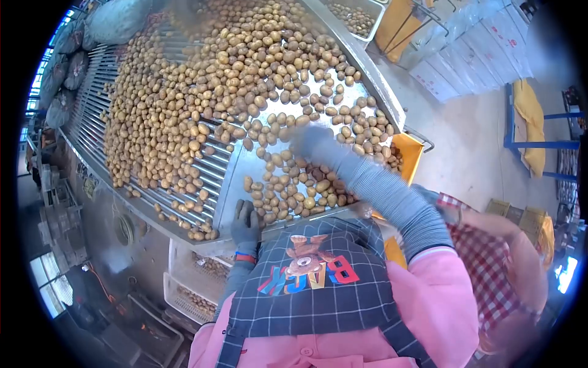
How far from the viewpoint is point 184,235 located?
562 millimetres

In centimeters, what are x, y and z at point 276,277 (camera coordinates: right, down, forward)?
(-4.4, 15.1, 25.5)

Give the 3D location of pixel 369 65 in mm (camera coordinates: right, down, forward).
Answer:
(194, -341, 476)

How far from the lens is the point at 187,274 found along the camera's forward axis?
919mm

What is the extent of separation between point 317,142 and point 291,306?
28.2cm

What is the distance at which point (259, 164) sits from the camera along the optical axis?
22.48 inches

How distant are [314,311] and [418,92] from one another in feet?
5.777

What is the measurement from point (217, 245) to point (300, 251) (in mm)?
359

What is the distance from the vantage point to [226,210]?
576mm

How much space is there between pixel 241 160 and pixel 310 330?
1.640 feet

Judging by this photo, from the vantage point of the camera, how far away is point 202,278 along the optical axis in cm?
98.0

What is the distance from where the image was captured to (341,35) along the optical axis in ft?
1.510

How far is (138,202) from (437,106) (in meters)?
2.184

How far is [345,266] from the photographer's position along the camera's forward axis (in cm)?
24.1

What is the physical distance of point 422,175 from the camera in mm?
1428

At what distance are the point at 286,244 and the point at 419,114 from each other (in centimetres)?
157.6

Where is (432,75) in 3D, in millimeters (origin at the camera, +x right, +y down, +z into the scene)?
(1081, -872, 1159)

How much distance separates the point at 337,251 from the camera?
27.7cm

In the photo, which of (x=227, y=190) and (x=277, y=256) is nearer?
(x=277, y=256)
